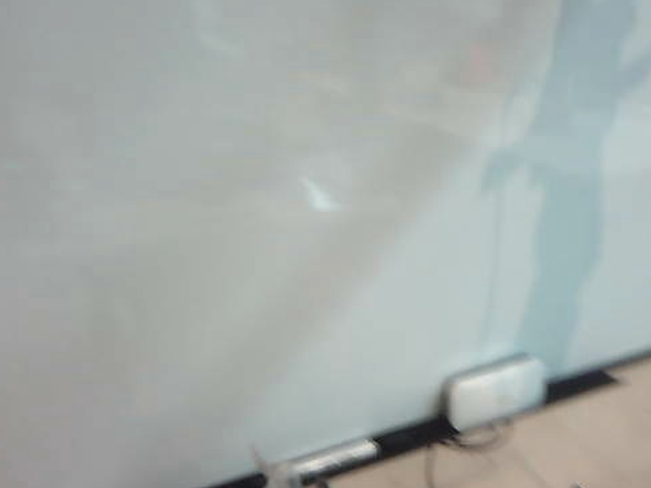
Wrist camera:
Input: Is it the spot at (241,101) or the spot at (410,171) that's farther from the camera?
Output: the spot at (410,171)
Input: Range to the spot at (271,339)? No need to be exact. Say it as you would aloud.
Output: fifty-eight centimetres
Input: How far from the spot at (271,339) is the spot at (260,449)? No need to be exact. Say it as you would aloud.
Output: twelve centimetres
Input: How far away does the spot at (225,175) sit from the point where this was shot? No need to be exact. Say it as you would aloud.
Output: fifty centimetres
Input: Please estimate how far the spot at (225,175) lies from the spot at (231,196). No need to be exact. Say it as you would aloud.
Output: two centimetres
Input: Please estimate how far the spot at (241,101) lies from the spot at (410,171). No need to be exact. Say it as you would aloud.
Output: seventeen centimetres
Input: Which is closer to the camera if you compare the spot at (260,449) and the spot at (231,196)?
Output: the spot at (231,196)
